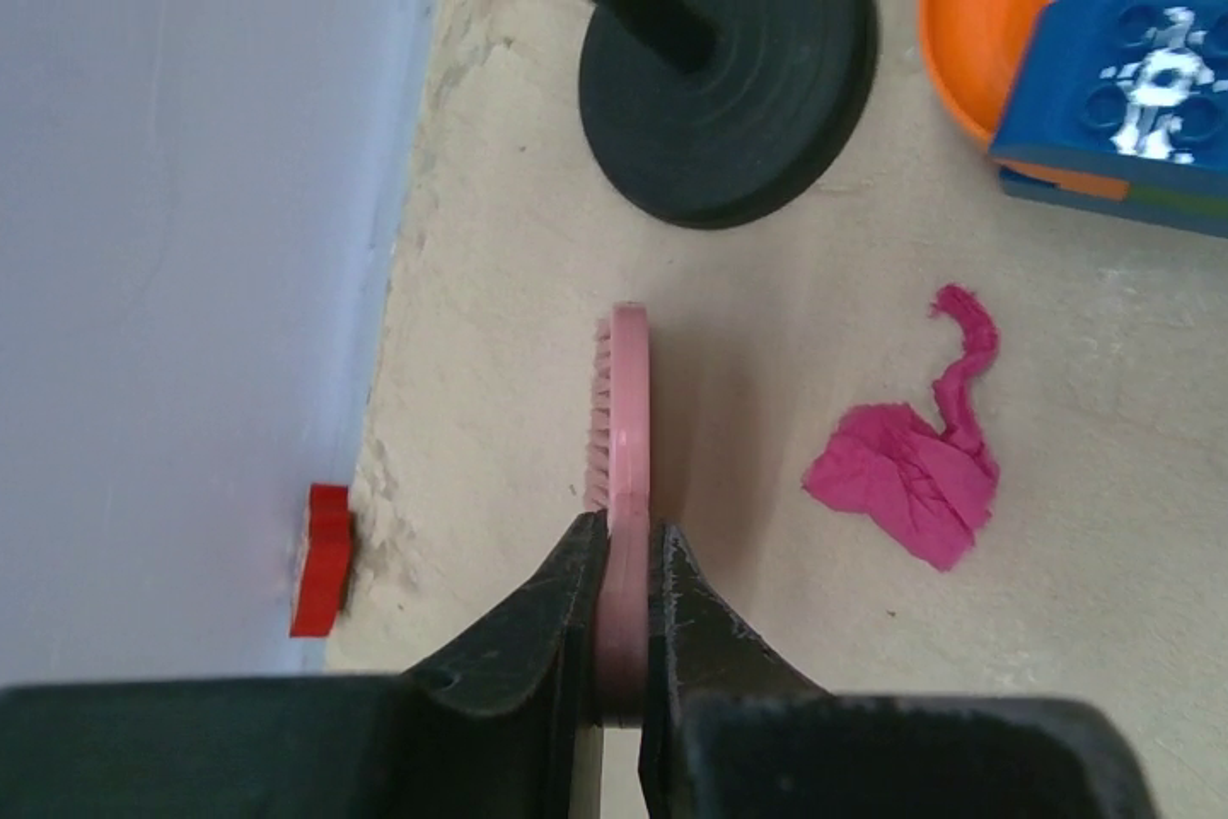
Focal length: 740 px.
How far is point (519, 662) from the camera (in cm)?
7.9
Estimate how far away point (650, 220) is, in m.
0.27
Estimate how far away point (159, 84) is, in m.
0.28
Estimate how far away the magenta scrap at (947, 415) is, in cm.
21.5
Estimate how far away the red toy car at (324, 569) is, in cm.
36.8
